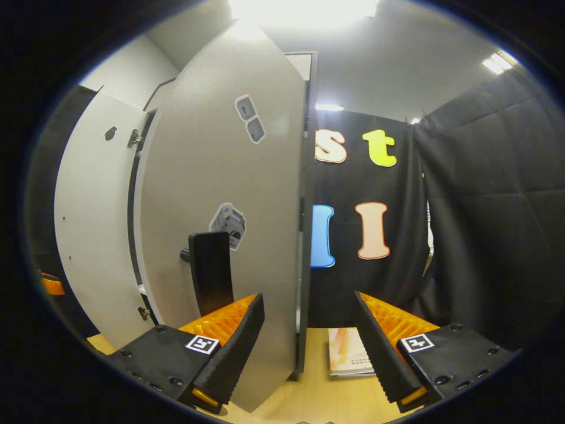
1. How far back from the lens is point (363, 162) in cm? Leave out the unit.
90
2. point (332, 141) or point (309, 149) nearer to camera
point (309, 149)
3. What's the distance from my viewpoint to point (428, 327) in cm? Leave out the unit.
6
